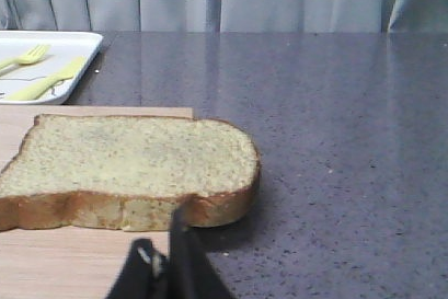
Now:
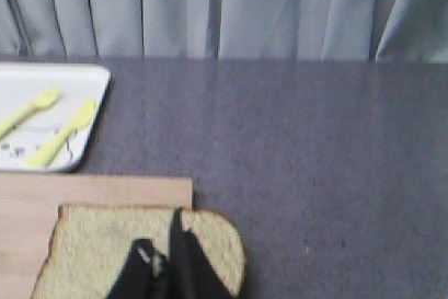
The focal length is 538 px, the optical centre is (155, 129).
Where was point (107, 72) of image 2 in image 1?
[99, 37]
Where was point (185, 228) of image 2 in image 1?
[185, 134]
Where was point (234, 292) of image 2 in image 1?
[246, 183]
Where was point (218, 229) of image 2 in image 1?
[224, 134]
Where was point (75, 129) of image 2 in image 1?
[61, 79]
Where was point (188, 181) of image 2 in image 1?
[188, 108]
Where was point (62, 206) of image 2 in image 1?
[39, 116]
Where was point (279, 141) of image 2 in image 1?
[290, 89]
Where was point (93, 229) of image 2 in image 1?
[74, 135]
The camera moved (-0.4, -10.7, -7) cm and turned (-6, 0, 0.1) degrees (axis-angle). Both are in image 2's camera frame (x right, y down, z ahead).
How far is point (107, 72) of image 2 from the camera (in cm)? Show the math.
Match in image 1: (99, 37)
Lens distortion: small
Without the rotation = (99, 37) rotated by (6, 0, -0.1) degrees = (97, -22)
Disparity in y = -22 - 72 = -94 px
Pixels from centre = -22 - 129 = -151 px
Depth = (focal length × move down - pixels from centre × move ahead) / disparity = (538 × (-10.7) - (-151) × (-7)) / (-94) = (-5756.6 - 1057) / (-94) = -6813.6 / (-94) = 72.5 cm
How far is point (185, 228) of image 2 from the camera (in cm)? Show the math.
Match in image 1: (185, 134)
Lens distortion: small
Without the rotation = (185, 134) rotated by (6, 0, -0.1) degrees = (185, 77)
Disparity in y = 77 - 228 = -151 px
Pixels from centre = 77 - 129 = -52 px
Depth = (focal length × move down - pixels from centre × move ahead) / disparity = (538 × (-10.7) - (-52) × (-7)) / (-151) = (-5756.6 - 364) / (-151) = -6120.6 / (-151) = 40.5 cm
